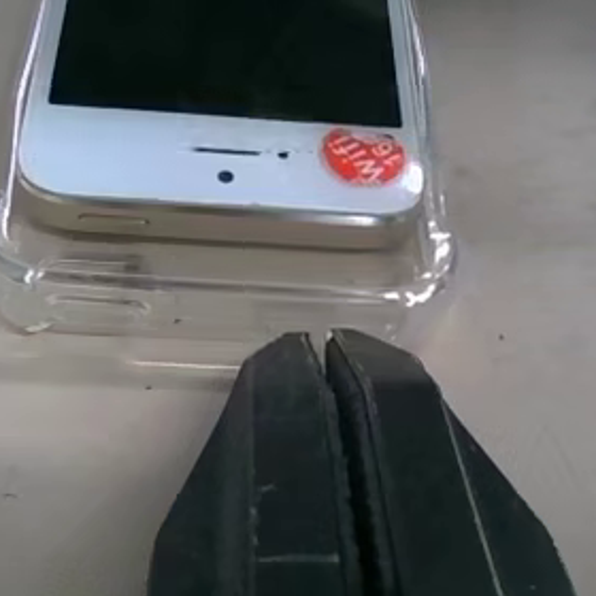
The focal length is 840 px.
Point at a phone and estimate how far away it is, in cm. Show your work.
Pixel: (224, 84)
Opposite edges: (37, 30), (411, 30)
Apparent span = 411 - 37 = 374 px
Actual span ≈ 5.3 cm
Distance = focal length · actual span / apparent span = 840 · 5.3 / 374 = 11.9 cm
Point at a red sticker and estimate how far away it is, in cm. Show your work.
Pixel: (360, 158)
Opposite edges: (323, 152), (405, 164)
Apparent span = √((405 - 323)² + (164 - 152)²) = 83 px
Actual span ≈ 1.1 cm
Distance = focal length · actual span / apparent span = 840 · 1.1 / 83 = 11.1 cm
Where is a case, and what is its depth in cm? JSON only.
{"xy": [186, 303], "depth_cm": 10.6}
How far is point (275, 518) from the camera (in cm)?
6.4
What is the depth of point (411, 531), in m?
0.06
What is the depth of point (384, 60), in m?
0.12
